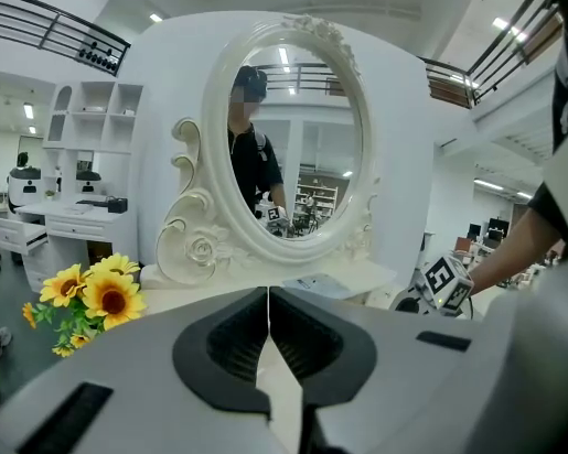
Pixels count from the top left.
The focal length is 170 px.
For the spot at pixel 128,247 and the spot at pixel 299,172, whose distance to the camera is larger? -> spot at pixel 299,172
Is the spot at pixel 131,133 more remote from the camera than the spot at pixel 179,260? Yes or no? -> yes
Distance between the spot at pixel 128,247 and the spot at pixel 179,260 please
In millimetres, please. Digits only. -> 1444
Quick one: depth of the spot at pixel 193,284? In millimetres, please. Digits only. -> 307
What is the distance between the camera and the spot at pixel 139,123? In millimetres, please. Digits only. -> 961
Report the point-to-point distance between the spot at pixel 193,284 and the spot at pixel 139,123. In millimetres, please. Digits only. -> 1593
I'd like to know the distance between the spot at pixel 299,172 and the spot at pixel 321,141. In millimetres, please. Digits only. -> 689
